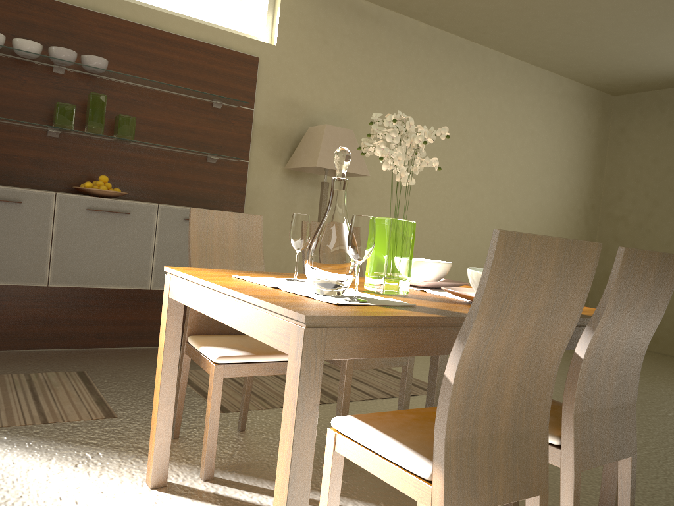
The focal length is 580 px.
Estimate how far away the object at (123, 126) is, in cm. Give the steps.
Edges: (124, 114), (124, 138)
Real size ~ 15.9 cm
Apparent size = 138 - 114 = 24 px
Distance = focal length * real size / apparent size = 580 * 15.9 / 24 = 384.2 cm
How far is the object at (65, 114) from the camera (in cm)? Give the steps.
Edges: (66, 103), (63, 128)
Real size ~ 15.8 cm
Apparent size = sqrt((66 - 63)**2 + (128 - 103)**2) = 25 px
Distance = focal length * real size / apparent size = 580 * 15.8 / 25 = 366.6 cm
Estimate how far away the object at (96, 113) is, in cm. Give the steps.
Edges: (98, 93), (94, 133)
Real size ~ 26.0 cm
Apparent size = sqrt((98 - 94)**2 + (133 - 93)**2) = 40 px
Distance = focal length * real size / apparent size = 580 * 26.0 / 40 = 377.0 cm
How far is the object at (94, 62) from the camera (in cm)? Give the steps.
Edges: (80, 58), (107, 64)
Real size ~ 17.8 cm
Apparent size = sqrt((107 - 80)**2 + (64 - 58)**2) = 28 px
Distance = focal length * real size / apparent size = 580 * 17.8 / 28 = 368.7 cm
